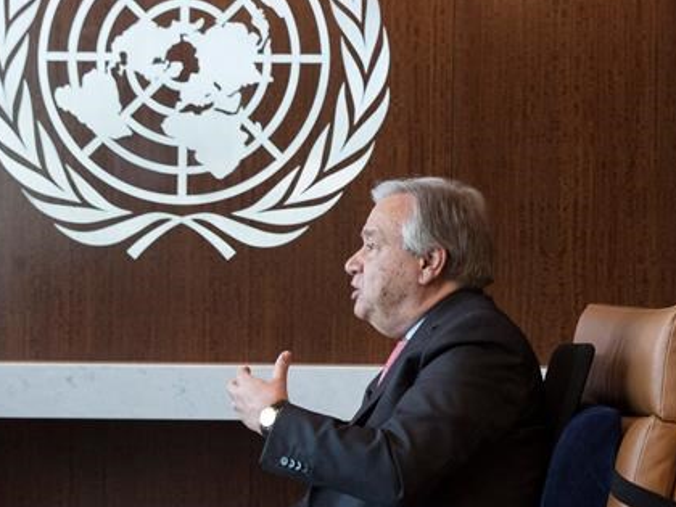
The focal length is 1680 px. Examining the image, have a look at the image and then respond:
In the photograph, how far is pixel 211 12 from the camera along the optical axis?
4685 millimetres

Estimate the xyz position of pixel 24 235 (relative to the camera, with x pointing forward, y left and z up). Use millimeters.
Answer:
(4705, 847, 45)

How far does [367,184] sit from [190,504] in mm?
1008

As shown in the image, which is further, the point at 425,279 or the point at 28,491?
the point at 28,491

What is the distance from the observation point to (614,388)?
3128 millimetres

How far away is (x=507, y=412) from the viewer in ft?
9.47

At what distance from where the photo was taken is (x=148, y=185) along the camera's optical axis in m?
4.67

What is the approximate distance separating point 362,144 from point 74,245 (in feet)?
2.73

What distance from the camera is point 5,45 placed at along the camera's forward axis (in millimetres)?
4748

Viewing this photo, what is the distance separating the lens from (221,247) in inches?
182

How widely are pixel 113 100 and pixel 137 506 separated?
1.11 meters

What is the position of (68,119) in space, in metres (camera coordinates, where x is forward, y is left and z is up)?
(4.72, 0.73, 0.36)

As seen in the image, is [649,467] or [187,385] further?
[187,385]

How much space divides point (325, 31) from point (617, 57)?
0.79 meters

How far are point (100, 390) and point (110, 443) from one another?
0.43 metres

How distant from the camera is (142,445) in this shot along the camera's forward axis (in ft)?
15.4

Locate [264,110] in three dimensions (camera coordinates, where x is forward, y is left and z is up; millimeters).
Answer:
(4653, 196, 388)

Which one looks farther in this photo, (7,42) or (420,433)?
(7,42)

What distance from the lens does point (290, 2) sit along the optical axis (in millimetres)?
4656

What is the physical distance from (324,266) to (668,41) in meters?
1.11

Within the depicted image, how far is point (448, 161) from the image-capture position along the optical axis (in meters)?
4.57
